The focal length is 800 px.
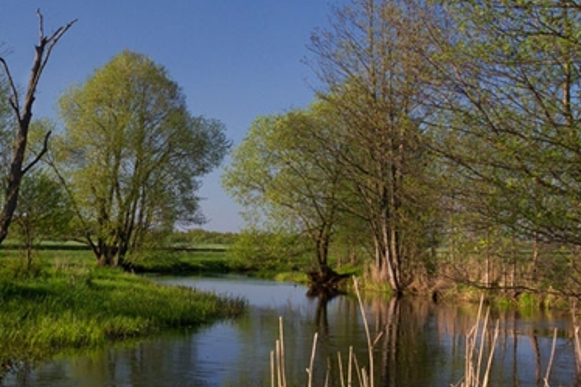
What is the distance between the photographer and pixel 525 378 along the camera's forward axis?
1361 cm

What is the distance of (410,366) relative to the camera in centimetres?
1436

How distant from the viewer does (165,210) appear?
4154 centimetres

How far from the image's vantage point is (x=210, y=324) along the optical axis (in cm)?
2038

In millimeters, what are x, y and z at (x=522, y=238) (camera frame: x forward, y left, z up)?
(11221, -3035, -589)

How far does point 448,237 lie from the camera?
13.5 m

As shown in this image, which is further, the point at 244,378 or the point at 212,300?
the point at 212,300

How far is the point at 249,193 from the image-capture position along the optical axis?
1648 inches

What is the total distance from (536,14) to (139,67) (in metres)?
32.0

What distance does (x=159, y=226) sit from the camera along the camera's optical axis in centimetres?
4183

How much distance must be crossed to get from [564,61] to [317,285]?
27637 millimetres

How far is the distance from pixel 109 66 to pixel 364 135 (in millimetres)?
24932

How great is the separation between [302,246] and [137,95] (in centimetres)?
1145

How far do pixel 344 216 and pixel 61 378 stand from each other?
24790 mm

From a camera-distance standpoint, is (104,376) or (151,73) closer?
(104,376)

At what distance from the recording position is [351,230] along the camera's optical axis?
36850 mm

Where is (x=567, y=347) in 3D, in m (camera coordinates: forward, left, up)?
(17.80, -5.69, -3.19)

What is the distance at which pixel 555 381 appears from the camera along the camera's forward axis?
1272 cm

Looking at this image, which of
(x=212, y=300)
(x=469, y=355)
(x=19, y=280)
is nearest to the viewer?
(x=469, y=355)

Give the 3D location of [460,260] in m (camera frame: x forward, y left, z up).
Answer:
(21.70, -4.32, -1.72)

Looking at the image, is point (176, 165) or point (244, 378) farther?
point (176, 165)

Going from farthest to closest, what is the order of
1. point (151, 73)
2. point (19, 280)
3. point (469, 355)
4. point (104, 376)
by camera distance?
point (151, 73) > point (19, 280) > point (104, 376) > point (469, 355)

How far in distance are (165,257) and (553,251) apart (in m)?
34.1
